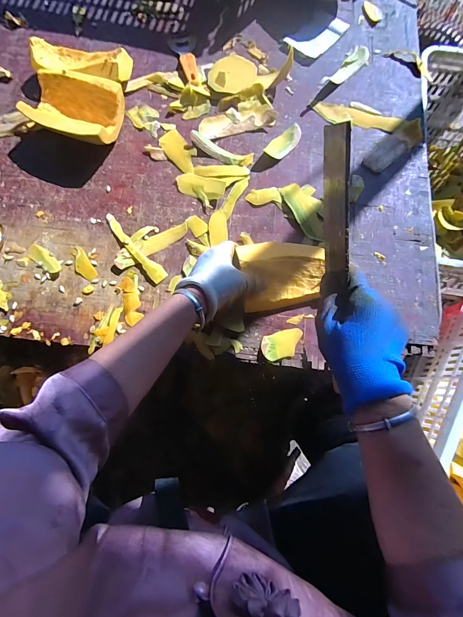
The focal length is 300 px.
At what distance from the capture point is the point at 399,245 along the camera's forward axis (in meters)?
0.501

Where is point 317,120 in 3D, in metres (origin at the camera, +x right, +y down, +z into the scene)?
(0.159, -0.347, 0.560)

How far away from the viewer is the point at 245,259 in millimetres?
427

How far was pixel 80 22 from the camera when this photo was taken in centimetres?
63.0

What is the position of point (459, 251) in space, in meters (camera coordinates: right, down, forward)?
(0.610, -0.152, 0.815)

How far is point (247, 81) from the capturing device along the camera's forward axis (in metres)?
0.560

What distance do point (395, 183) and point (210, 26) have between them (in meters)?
0.493

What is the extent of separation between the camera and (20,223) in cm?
51.6

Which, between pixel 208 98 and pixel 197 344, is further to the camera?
pixel 208 98

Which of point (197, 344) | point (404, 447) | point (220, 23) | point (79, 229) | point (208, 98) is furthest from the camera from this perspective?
point (220, 23)

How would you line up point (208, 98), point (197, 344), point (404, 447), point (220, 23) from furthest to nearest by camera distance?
point (220, 23) > point (208, 98) > point (197, 344) > point (404, 447)

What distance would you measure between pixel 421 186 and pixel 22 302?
2.282ft

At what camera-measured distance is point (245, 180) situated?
0.525 metres

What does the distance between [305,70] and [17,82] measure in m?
0.561

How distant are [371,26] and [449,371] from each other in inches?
28.50

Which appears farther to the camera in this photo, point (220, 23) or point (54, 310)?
point (220, 23)

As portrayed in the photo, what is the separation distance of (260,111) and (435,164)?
2.143 feet

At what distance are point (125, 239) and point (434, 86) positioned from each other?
34.38 inches

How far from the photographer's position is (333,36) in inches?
23.88

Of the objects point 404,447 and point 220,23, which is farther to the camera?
point 220,23

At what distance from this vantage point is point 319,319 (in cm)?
30.4

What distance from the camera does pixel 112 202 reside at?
521mm

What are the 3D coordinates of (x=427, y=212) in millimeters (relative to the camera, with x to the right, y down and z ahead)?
(333, -164, 517)
